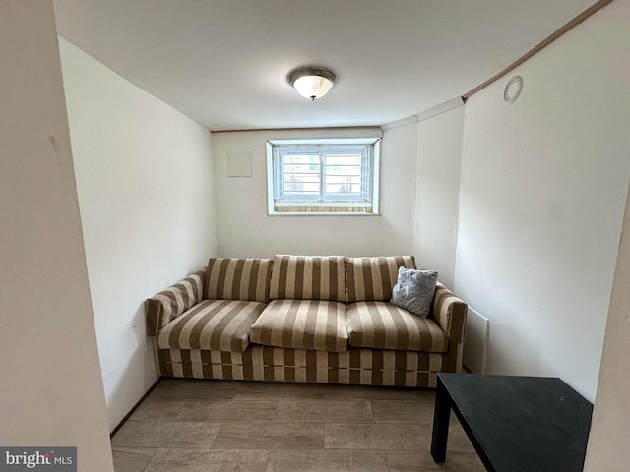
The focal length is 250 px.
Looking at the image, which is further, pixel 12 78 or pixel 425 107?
pixel 425 107

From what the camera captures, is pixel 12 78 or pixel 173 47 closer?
pixel 12 78

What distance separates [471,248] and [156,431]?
2.54 m

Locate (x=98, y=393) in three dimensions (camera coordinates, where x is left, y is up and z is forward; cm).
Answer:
(54, -39, 61)

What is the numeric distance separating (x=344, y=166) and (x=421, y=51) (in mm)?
1661

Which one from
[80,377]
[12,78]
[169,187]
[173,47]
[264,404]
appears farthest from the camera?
[169,187]

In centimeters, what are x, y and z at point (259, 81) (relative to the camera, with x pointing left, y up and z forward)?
(38, 105, 167)

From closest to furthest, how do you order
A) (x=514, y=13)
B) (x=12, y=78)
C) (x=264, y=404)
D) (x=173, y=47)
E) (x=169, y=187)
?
(x=12, y=78), (x=514, y=13), (x=173, y=47), (x=264, y=404), (x=169, y=187)

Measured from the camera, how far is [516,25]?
1161mm

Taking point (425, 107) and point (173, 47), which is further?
point (425, 107)

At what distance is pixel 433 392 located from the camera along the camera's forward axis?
1.80 m

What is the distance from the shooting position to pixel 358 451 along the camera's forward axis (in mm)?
1377

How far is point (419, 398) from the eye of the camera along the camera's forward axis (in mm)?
1755

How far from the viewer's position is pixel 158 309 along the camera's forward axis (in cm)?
178

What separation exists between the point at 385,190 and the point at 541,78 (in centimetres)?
154

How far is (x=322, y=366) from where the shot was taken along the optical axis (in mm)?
1823

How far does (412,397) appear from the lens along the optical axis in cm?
177

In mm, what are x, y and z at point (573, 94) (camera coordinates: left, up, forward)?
(-1234, 675, 1181)

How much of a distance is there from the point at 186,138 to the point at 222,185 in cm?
65

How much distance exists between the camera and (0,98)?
1.37ft

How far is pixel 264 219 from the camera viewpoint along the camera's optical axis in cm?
289

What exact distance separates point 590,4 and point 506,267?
52.1 inches

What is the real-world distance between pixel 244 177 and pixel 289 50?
168cm
